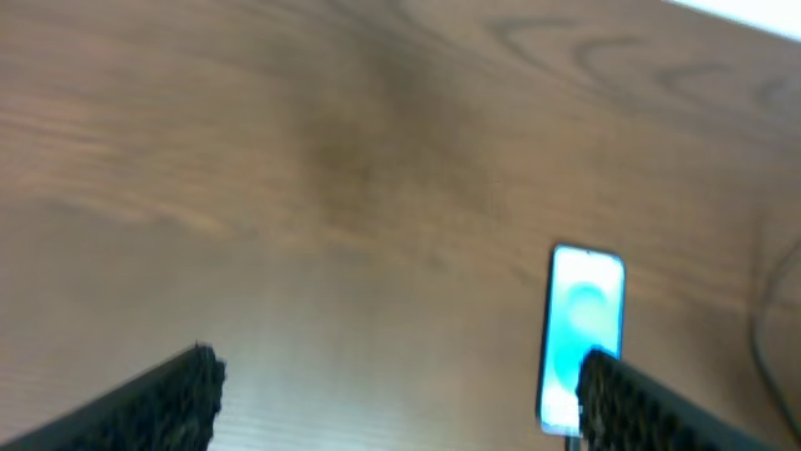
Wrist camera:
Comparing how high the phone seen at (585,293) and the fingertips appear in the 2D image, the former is higher.
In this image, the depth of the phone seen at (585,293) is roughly 37.4 cm.
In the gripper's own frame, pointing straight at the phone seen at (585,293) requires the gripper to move down.
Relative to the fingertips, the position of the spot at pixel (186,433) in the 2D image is lower.
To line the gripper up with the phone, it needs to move 16.8 cm to the right.
